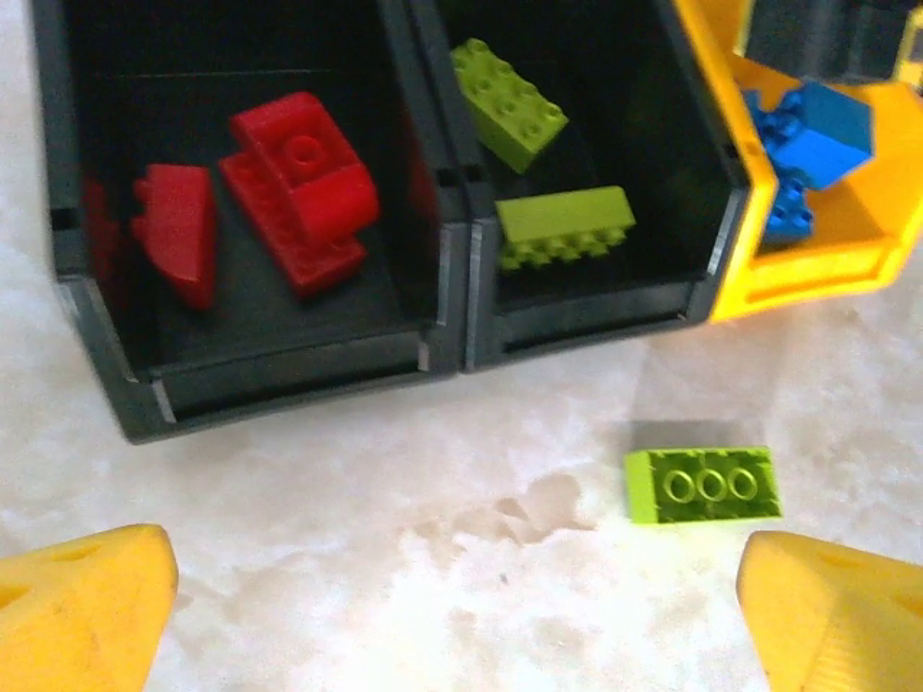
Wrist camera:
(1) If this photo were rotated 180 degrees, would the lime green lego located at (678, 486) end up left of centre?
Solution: yes
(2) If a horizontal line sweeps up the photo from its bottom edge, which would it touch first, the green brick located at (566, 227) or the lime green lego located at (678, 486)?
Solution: the lime green lego
